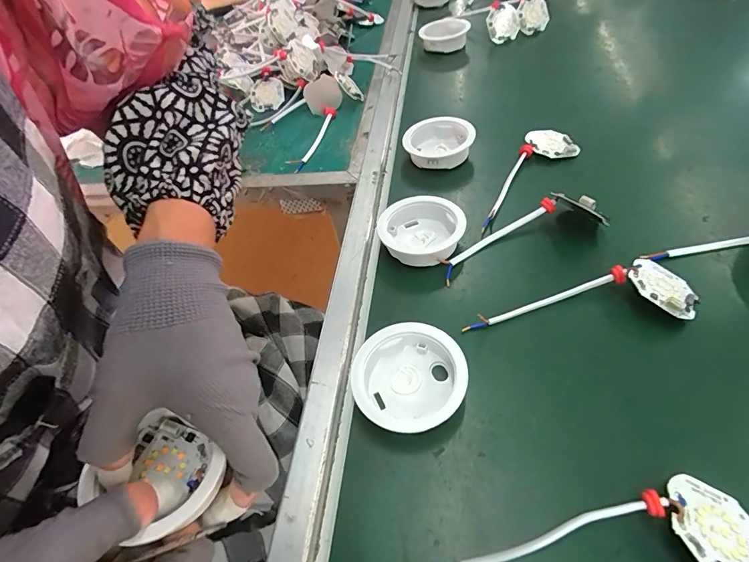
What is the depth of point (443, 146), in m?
0.422
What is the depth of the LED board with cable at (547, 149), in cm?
39.5
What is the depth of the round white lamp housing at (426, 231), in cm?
35.7
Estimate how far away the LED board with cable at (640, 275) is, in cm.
30.2
